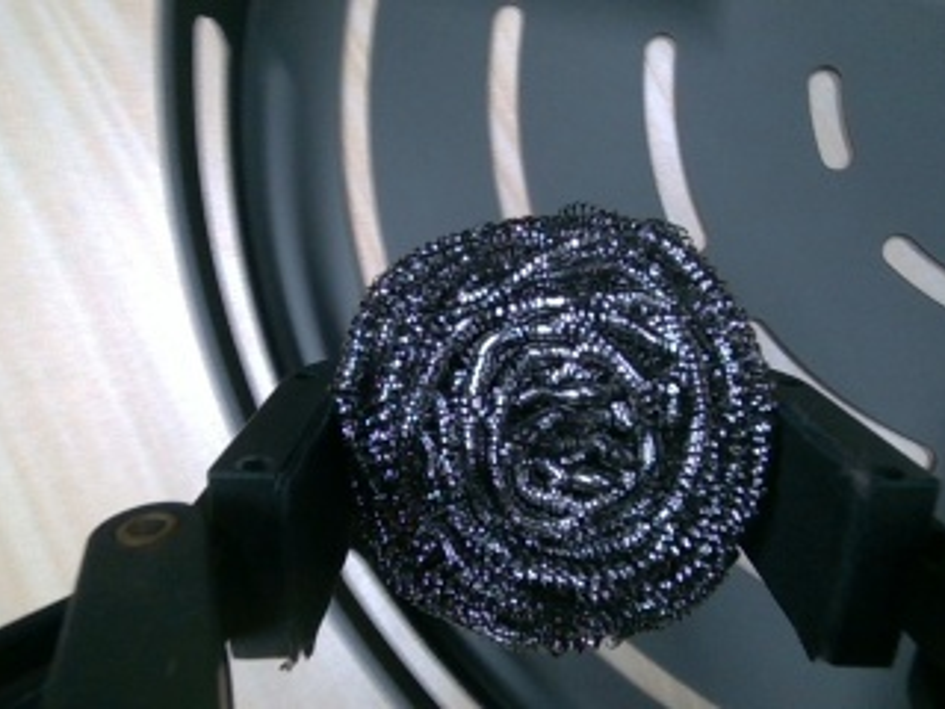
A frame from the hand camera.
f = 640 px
Jaw opening for the round steel-wool scourer (centimeters)?
5
Could you estimate how far the round steel-wool scourer is from the camera (centimeters)?
7
